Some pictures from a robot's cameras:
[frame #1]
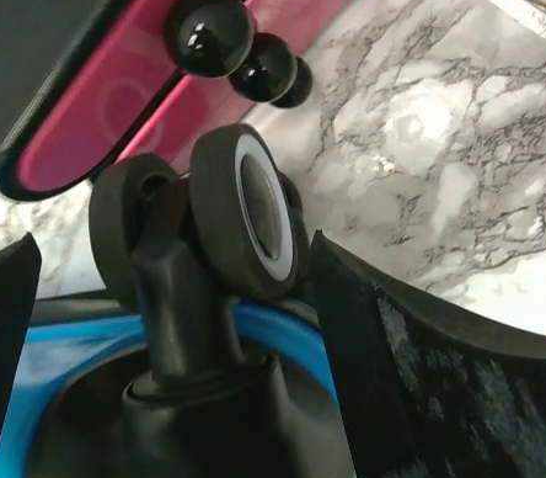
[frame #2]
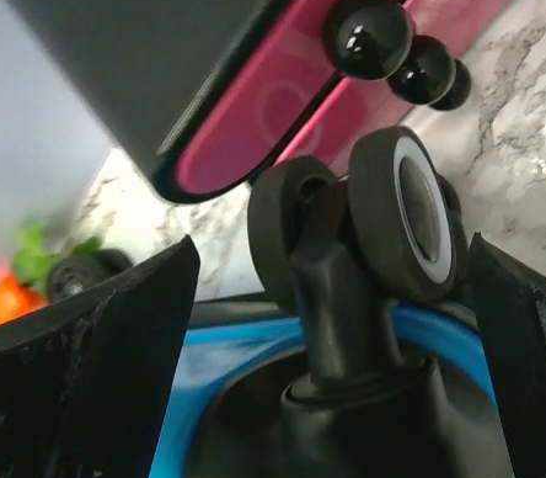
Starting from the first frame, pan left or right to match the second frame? Left
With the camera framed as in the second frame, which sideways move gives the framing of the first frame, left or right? Right
